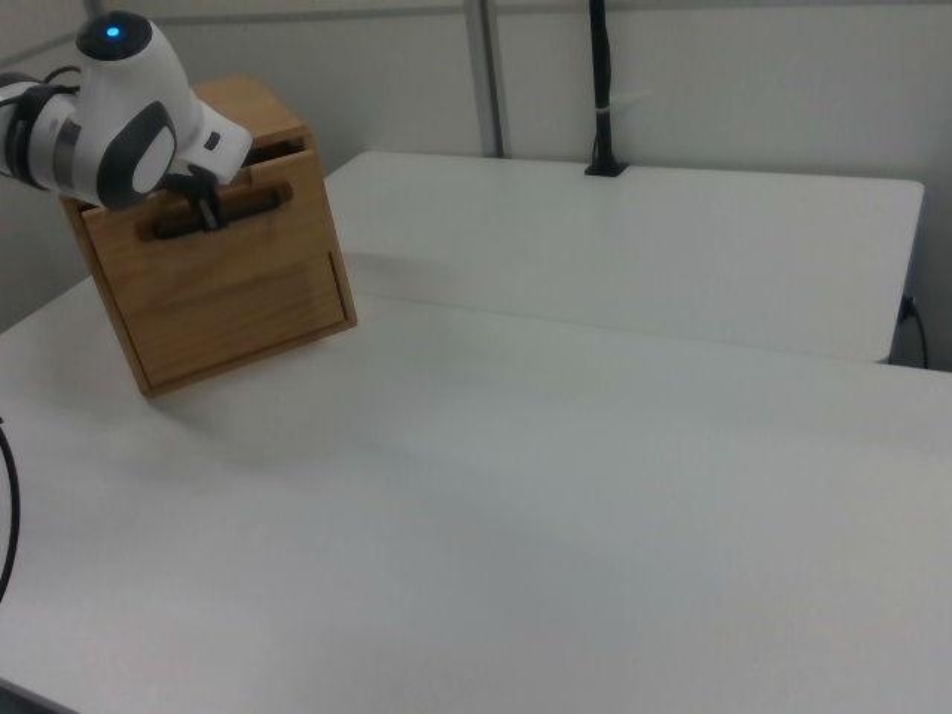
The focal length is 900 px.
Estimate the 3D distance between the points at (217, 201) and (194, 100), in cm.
17.6
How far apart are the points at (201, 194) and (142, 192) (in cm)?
17.0
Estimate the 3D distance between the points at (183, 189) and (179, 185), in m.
0.010
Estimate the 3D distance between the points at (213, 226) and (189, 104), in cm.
17.5
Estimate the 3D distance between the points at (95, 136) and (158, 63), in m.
0.092
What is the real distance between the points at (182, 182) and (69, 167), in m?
0.183
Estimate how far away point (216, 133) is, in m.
0.974
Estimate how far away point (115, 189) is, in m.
0.857
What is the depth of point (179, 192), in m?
1.040
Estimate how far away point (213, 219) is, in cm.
107.3
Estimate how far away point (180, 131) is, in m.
0.940
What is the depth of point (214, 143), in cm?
97.1
